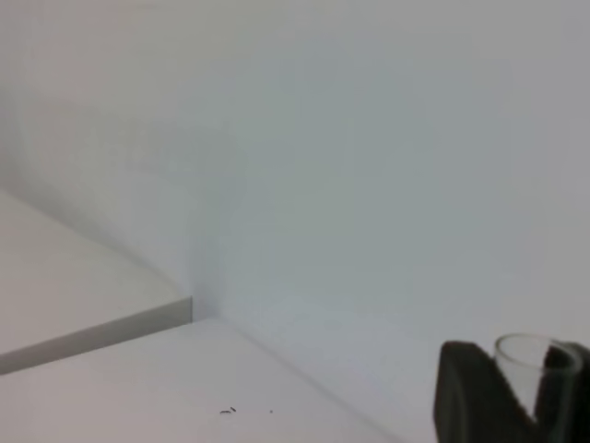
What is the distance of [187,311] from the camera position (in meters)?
0.540

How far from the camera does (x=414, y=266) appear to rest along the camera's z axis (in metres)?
0.331

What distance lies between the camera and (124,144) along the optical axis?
1.803ft

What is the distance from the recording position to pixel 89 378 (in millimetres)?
423

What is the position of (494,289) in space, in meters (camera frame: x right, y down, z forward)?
(0.110, 0.027, 0.297)

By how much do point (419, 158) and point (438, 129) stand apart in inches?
0.76

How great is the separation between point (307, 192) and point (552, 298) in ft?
0.547

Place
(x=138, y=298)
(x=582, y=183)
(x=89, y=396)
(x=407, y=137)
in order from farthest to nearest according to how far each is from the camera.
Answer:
(x=138, y=298) → (x=89, y=396) → (x=407, y=137) → (x=582, y=183)

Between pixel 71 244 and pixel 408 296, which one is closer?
pixel 408 296

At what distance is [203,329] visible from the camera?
1.609 feet

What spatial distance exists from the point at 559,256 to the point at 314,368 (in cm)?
20.2

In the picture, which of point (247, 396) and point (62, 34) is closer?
point (247, 396)

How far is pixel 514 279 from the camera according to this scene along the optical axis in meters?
0.288

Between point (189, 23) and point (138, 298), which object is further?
point (138, 298)

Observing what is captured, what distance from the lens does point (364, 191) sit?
34.5 centimetres

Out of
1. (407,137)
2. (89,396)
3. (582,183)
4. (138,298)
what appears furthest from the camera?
(138,298)

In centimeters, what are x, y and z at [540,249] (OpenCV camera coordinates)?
(12.4, 0.6, 27.5)

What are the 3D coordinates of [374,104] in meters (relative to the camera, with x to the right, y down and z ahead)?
(0.052, -0.077, 0.325)

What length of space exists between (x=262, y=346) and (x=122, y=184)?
0.758 feet

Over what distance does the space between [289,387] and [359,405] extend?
0.055 metres

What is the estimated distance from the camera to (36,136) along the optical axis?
69.7cm

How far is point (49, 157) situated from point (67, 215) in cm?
7.3

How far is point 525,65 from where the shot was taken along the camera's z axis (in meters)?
0.261
